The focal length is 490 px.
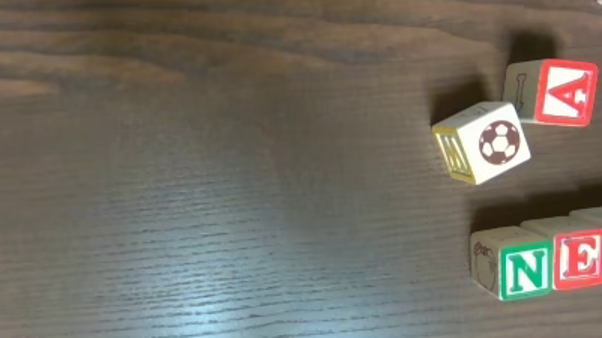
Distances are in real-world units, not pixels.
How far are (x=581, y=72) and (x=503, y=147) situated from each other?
0.169 feet

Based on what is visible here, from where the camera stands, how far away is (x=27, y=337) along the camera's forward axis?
0.242 metres

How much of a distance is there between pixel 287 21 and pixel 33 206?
0.155m

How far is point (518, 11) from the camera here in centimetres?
26.2

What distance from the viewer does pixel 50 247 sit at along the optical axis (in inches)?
9.40

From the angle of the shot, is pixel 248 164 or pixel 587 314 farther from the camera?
pixel 587 314

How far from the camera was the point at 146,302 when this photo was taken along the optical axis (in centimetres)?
24.9

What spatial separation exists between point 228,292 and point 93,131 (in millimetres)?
106

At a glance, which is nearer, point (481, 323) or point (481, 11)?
point (481, 11)

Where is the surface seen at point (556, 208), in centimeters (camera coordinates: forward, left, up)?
(27.8, -14.4, -2.2)

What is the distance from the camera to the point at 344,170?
257 millimetres

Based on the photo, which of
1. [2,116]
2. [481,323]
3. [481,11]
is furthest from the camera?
[481,323]

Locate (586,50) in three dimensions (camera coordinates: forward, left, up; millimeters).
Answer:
(270, -154, 64)

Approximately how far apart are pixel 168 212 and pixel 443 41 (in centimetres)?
16.6

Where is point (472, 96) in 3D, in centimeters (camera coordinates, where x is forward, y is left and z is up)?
(26.3, -9.0, 3.8)

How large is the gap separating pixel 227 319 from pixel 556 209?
0.637 ft

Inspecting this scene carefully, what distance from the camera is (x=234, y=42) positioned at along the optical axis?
0.241 metres

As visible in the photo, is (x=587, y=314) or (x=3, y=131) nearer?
(x=3, y=131)

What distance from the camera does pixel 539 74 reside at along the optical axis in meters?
0.236

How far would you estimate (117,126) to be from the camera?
0.779ft

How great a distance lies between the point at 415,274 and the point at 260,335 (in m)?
0.092

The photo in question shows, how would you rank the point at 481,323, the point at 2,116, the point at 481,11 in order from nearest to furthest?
the point at 2,116 → the point at 481,11 → the point at 481,323

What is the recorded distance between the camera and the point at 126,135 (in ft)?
0.782
